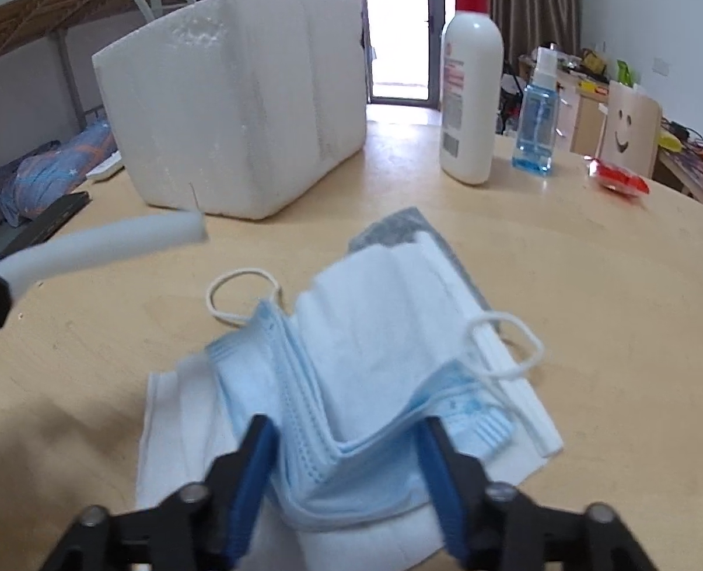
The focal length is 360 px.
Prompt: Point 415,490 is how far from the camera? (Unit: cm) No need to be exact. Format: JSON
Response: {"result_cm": 10}

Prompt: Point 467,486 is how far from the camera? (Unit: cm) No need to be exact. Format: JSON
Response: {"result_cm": 7}

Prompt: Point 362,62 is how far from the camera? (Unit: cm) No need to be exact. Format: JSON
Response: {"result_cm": 29}

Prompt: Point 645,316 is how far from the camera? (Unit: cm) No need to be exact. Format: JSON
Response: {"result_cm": 17}

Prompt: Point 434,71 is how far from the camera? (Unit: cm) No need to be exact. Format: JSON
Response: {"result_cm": 302}

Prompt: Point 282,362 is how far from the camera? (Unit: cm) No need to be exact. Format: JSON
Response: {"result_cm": 12}

